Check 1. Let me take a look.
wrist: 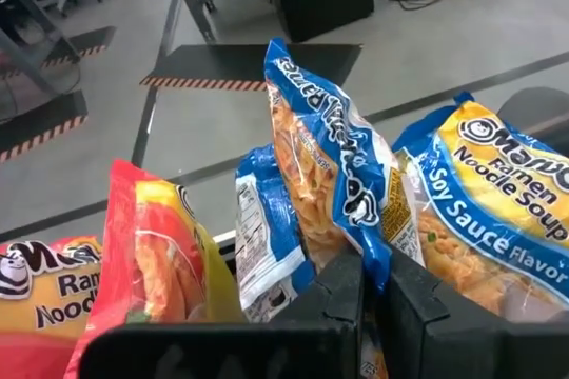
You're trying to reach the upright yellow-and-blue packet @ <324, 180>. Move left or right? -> Left.
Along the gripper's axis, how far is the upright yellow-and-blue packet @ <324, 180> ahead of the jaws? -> 0.009 meters.
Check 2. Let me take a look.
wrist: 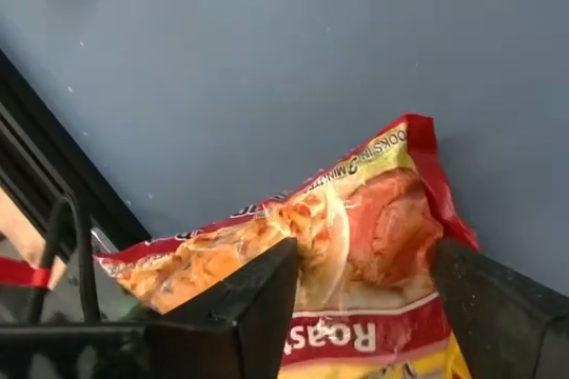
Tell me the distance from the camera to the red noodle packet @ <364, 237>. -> 0.096 meters.
